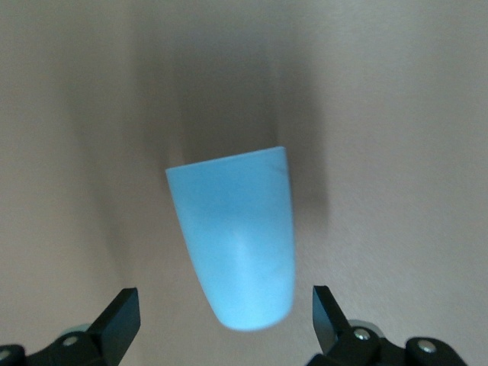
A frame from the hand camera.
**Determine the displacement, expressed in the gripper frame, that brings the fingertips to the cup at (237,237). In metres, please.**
0.006 meters to the right, 0.030 meters up and 0.003 meters forward.

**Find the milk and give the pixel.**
This photo doesn't show any milk.

